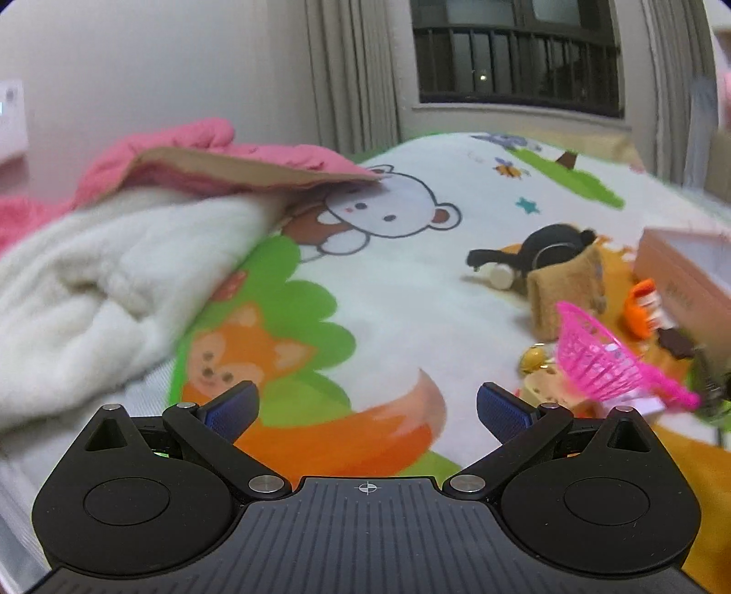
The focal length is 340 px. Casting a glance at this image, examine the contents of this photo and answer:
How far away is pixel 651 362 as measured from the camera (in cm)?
21.4

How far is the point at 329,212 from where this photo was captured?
1.488 feet

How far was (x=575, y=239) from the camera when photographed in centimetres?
28.2

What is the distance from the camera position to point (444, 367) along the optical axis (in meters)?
0.25

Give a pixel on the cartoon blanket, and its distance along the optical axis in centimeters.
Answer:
(402, 283), 35.2 centimeters

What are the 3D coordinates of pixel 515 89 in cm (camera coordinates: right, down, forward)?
(94.6, -134.1, 172.2)

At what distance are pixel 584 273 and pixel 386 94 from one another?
189.1 centimetres

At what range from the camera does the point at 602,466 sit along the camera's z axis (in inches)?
2.21

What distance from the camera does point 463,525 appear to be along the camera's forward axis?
0.05 meters

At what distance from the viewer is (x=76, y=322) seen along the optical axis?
0.757 feet

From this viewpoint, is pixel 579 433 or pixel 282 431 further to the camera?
pixel 282 431

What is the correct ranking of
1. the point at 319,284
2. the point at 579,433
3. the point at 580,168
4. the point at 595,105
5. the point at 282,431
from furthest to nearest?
the point at 595,105
the point at 580,168
the point at 319,284
the point at 282,431
the point at 579,433

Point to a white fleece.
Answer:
(92, 292)

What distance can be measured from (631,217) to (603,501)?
0.68 m

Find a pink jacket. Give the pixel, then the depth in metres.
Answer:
(189, 135), 0.457 metres

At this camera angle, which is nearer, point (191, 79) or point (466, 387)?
point (466, 387)

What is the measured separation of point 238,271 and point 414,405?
0.846 ft

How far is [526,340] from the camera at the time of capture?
0.869 feet

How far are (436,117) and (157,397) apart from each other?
2096mm

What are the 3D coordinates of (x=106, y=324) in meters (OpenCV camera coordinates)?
(-0.240, 0.022, 0.246)
